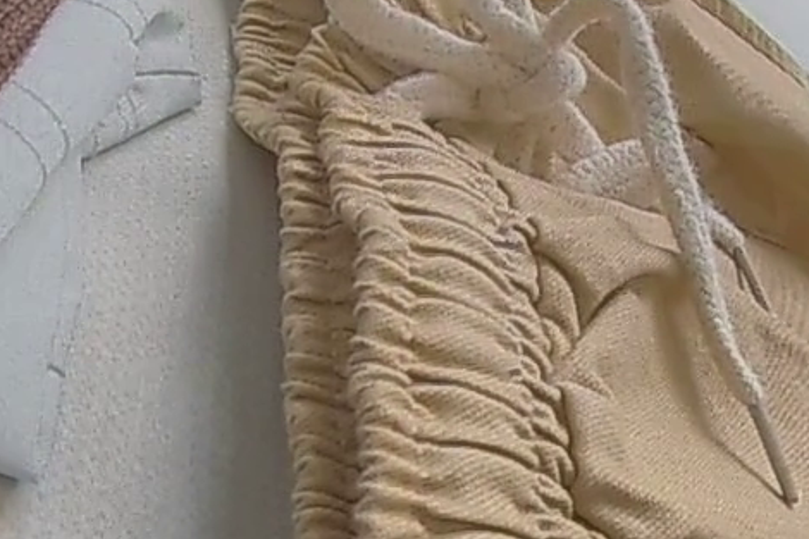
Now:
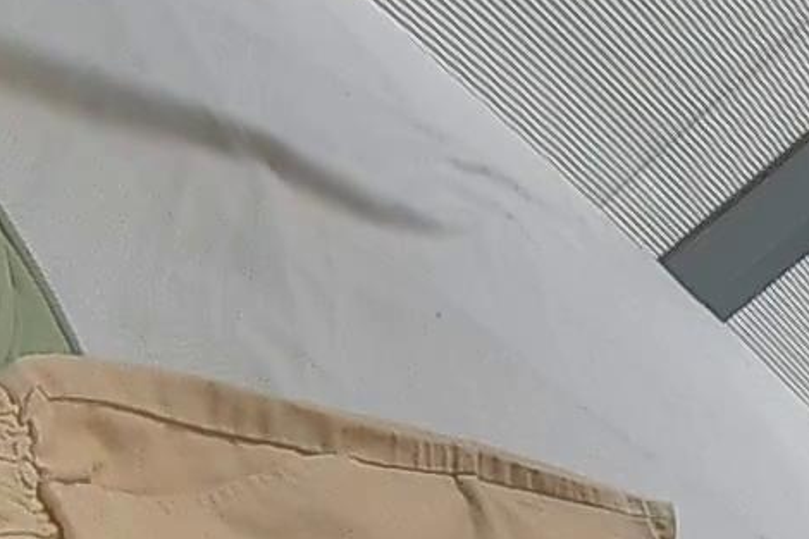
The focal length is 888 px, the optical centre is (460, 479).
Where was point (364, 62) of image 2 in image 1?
out of view
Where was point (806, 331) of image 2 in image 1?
out of view
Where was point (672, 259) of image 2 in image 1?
out of view
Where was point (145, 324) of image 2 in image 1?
out of view
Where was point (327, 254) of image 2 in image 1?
out of view
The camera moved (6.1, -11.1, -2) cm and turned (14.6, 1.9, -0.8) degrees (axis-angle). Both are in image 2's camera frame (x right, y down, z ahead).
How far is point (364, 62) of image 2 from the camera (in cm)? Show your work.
Match in image 1: out of view, so can't triangulate
Depth ~ 76.0 cm
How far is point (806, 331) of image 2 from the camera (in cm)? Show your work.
Match in image 1: out of view, so can't triangulate
Depth ~ 154.4 cm
